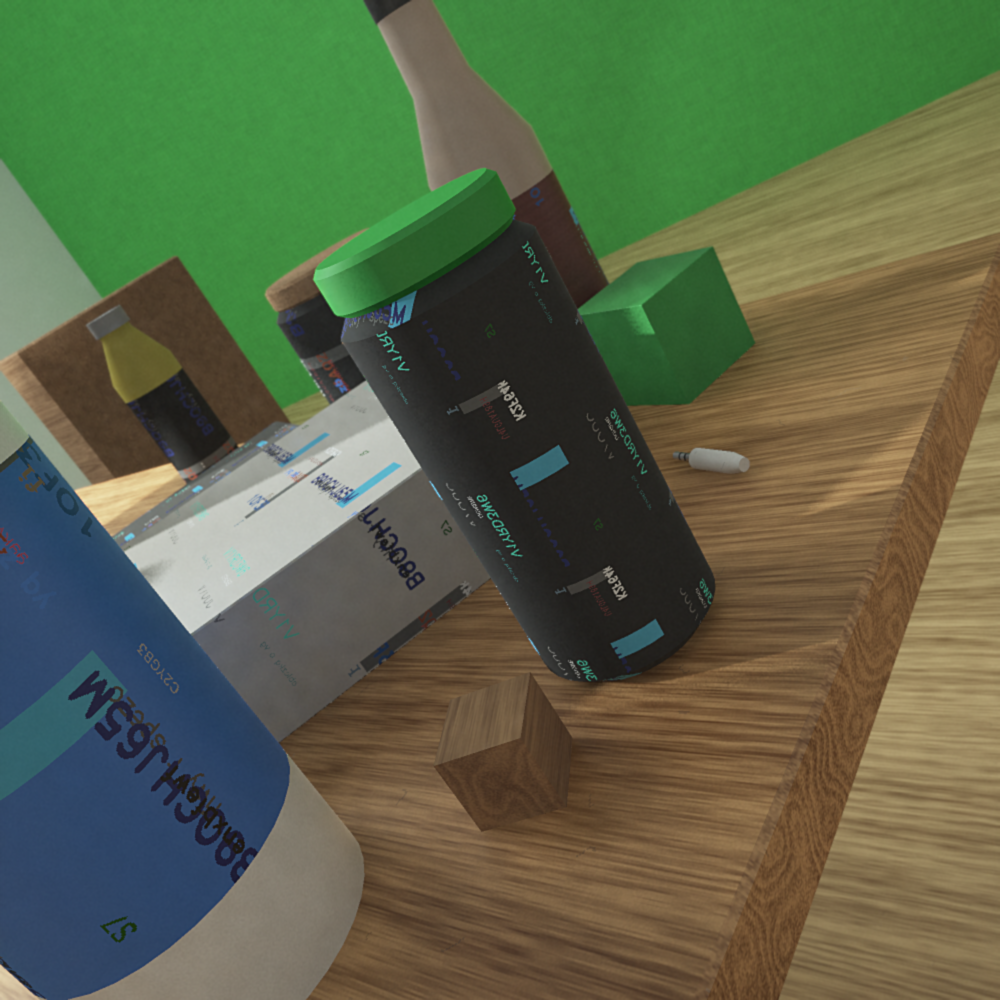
Q1. Which is the more distant of point (349, 900) and point (82, 820)?
A1. Farther: point (349, 900)

Q2. Say the depth of the cube located at (505, 753).
A2. Maybe 26 centimetres.

Q3. Is the plug located at (714, 460) less than 60 centimetres away from where the picture was taken?
A3. yes

Q4. camera to the jar located at (521, 428) distance pls
A4. 26 centimetres, roughly.

Q5. Which has more distance from the camera: point (517, 506) or the block located at (668, 327)?
A5. The block located at (668, 327) lies farther out.

Q6. Quick one: depth of point (56, 454)?
A6. 395 centimetres, roughly.

